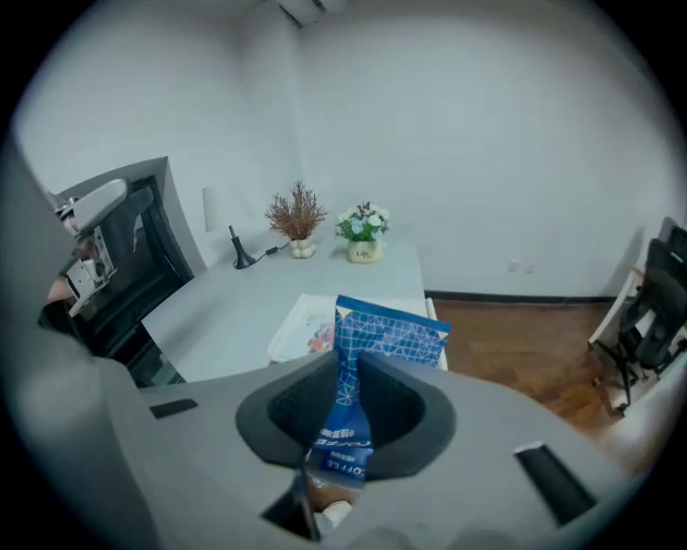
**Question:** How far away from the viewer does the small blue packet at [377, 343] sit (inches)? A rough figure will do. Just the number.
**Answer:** 4

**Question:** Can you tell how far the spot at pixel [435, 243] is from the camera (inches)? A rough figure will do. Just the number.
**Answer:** 41

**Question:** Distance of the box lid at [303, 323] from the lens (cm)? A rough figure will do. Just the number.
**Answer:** 26

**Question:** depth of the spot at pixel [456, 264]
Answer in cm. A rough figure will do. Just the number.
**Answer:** 105

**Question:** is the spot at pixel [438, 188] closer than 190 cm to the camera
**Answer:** yes

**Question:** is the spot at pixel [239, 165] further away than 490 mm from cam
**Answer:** yes

